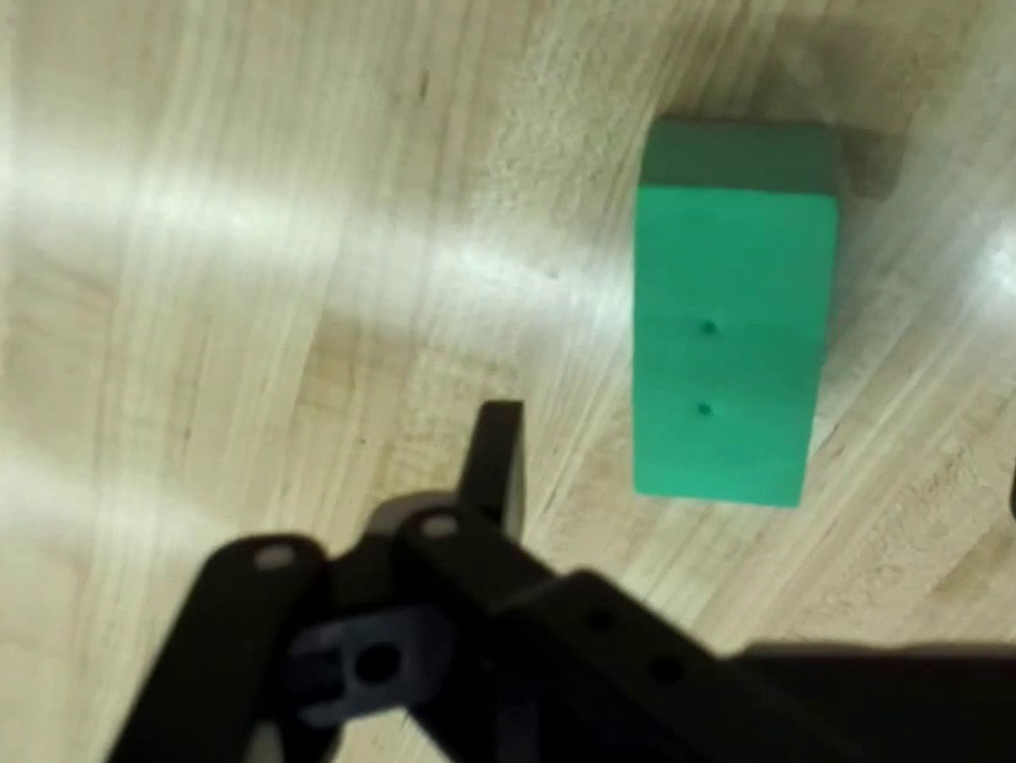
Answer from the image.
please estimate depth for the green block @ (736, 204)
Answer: Approximately 0.165m.
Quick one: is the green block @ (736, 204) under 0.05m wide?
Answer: yes
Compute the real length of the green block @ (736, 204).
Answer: My estimate is 0.081m.
